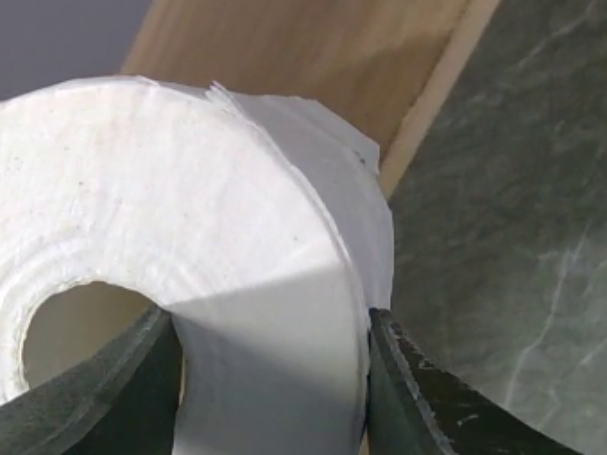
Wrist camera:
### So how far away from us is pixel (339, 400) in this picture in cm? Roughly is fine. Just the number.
14

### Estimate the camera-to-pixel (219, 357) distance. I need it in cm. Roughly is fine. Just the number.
14

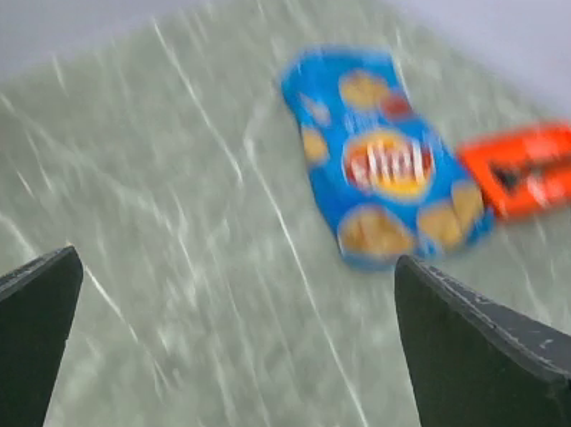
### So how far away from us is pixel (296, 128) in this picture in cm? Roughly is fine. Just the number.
68

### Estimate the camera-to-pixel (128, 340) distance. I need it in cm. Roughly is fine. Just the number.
49

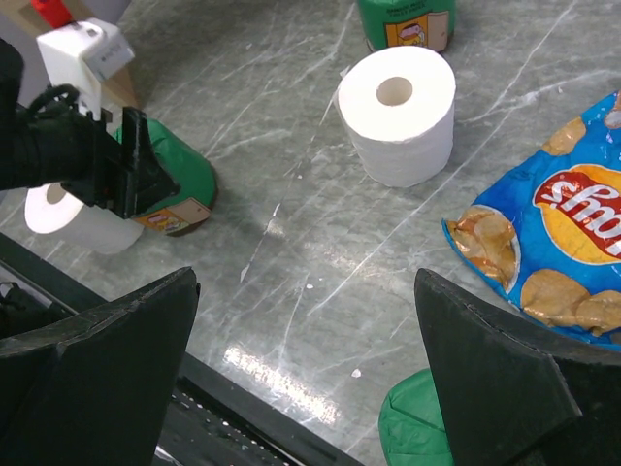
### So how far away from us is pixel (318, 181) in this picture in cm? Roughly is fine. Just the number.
48

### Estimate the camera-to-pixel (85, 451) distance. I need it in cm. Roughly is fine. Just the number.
8

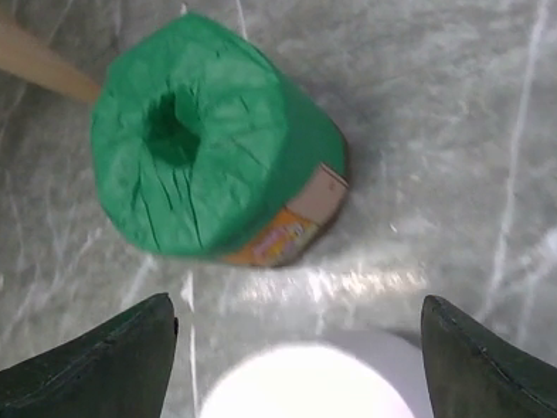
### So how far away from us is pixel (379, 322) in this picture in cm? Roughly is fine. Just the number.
33

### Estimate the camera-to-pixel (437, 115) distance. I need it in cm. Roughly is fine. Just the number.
33

